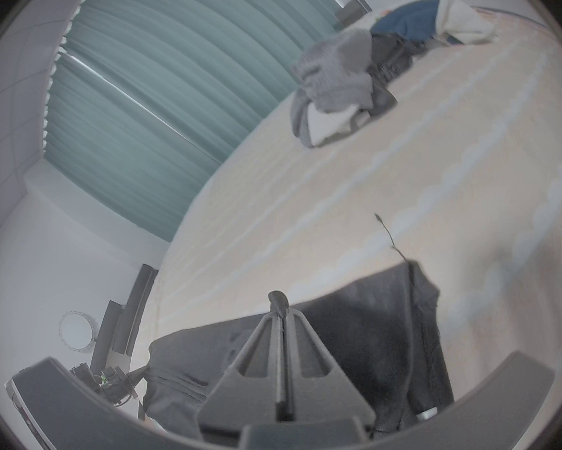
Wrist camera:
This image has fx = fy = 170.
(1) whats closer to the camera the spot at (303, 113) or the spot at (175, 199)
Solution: The spot at (303, 113).
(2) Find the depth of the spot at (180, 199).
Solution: 1.789 m.
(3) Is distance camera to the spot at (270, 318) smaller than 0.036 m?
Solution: No.
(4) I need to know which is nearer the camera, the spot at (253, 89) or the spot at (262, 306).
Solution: The spot at (262, 306).
